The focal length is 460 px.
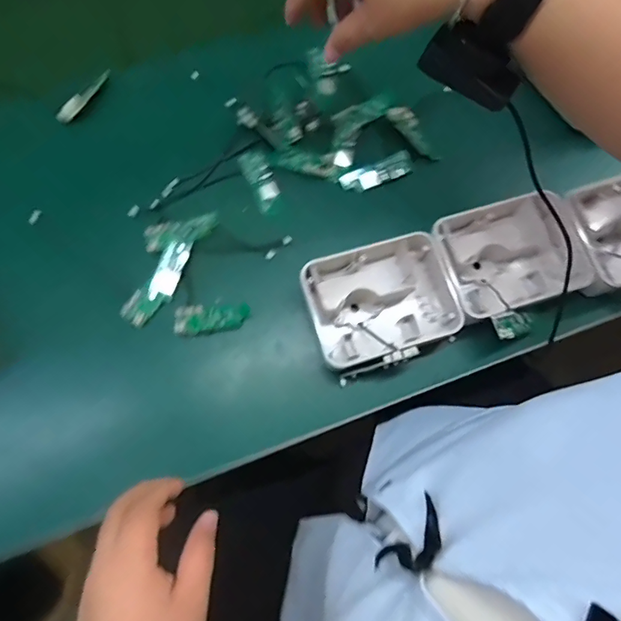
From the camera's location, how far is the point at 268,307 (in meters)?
0.452

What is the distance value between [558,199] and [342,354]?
0.246m

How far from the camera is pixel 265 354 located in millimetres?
444

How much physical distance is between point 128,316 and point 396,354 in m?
0.248

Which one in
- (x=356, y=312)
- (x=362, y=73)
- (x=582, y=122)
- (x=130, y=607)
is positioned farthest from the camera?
(x=362, y=73)

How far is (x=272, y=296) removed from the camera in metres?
0.454

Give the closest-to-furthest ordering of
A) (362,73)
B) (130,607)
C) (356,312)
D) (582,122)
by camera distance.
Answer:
(130,607), (582,122), (356,312), (362,73)

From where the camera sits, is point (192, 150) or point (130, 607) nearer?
point (130, 607)

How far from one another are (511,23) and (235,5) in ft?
1.501

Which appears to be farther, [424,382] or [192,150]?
[192,150]

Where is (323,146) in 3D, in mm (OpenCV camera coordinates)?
(14, -174, 491)

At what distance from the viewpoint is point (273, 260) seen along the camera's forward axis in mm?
456

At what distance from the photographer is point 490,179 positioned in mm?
464

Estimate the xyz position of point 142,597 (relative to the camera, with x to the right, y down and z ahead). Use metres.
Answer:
(-0.105, 0.179, 0.288)

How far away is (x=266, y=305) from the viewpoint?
0.452 meters

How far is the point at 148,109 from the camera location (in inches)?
20.20

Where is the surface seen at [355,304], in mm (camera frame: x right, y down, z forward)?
(43, -5, 442)

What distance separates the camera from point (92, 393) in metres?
0.477

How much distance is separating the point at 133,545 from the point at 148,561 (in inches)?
0.58

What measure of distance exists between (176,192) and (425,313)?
274 mm

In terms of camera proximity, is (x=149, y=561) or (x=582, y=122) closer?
(x=149, y=561)

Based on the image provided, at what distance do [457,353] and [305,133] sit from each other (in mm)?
273

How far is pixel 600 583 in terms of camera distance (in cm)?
19.1
